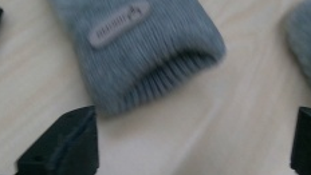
* **the labelled mitten cuff located at 144,47 to the surface at 287,124 straight line:** 9.9 cm.
* **distance camera to the labelled mitten cuff located at 144,47:** 15.2 cm.
* **Distance (the surface at 105,150, the surface at 18,77):** 7.5 cm.
* **distance between the surface at 122,92 and the surface at 102,78:** 1.3 cm.
* **the surface at 102,78 z distance from camera:** 15.6 cm.
* **the surface at 115,4 depth from viewpoint:** 16.9 cm.
* **shallower of the surface at 105,150 and the surface at 18,77:** The surface at 105,150.
